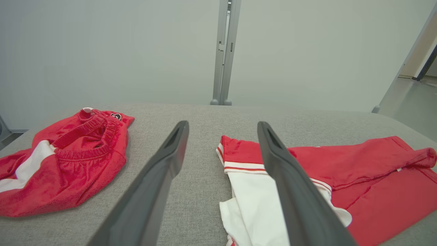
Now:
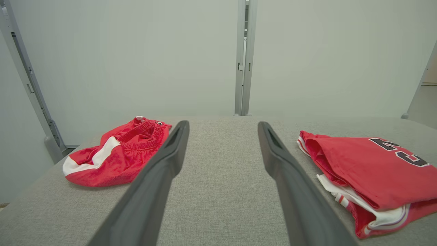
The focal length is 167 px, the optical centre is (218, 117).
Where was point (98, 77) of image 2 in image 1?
[44, 47]
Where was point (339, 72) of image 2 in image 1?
[323, 61]
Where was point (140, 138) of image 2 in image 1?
[85, 142]
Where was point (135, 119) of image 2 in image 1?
[82, 112]
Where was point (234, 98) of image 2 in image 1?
[212, 82]
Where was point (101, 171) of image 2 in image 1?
[26, 193]
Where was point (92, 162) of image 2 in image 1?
[16, 177]
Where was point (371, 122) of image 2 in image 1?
[354, 119]
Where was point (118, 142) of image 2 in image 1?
[51, 150]
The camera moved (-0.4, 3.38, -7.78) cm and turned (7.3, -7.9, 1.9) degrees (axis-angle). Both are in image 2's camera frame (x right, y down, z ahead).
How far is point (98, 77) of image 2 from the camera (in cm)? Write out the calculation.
Same point in image 1: (44, 47)
Lens distortion: too large to triangulate
Estimated depth ~ 79.4 cm
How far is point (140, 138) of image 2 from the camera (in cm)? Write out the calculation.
Same point in image 1: (85, 142)
Lens distortion: small
Without the rotation = (85, 142) rotated by (-7.3, 7.9, -1.9) degrees = (117, 165)
Parallax in y = 165 - 138 = 27 px
Pixels from centre = 165 - 117 = 48 px
Depth = (focal length * move down - pixels from centre * move ahead) / parallax = (167 * 3.38 - 48 * (-7.78)) / 27 = (564.46 - (-373.44)) / 27 = 937.9 / 27 = 34.7 cm
